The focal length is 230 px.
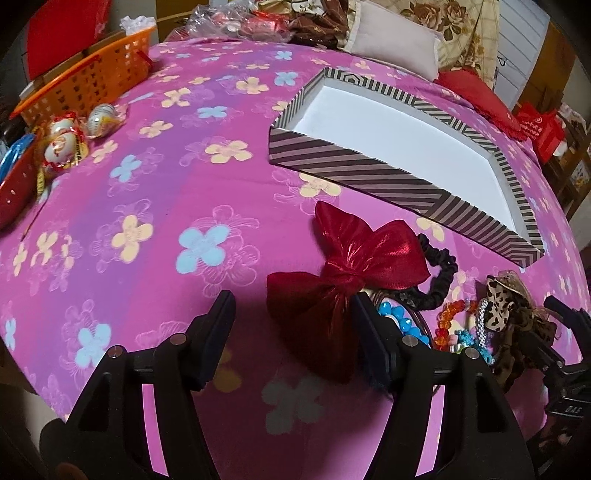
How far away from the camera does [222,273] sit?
13.6 centimetres

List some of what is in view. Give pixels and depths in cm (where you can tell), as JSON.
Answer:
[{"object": "red bow", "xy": [351, 266], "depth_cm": 12.7}, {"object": "red bowl", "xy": [15, 185]}, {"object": "orange basket", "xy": [85, 85]}, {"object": "black scrunchie", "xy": [443, 275], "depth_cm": 14.2}, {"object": "empty striped box", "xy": [369, 174], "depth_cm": 16.3}]

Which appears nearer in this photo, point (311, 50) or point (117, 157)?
point (117, 157)

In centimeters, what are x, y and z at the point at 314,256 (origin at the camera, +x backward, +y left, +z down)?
(-14.9, -1.5, 0.9)

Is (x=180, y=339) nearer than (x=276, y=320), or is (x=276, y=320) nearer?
(x=180, y=339)

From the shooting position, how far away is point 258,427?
0.302ft

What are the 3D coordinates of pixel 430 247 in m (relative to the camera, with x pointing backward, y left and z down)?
(-0.152, -0.106, 0.004)

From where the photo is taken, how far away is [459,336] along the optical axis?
0.12 metres

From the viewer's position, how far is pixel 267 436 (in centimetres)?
9.0

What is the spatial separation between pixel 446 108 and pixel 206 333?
23.86 inches

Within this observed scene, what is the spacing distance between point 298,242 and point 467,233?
16.2cm

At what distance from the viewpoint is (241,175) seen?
179 millimetres

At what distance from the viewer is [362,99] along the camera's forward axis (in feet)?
0.94

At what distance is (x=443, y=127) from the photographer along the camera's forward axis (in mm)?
275

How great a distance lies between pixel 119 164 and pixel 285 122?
0.577 ft

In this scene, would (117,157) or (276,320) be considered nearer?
(276,320)

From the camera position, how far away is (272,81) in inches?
10.88

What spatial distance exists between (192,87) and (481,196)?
418 mm
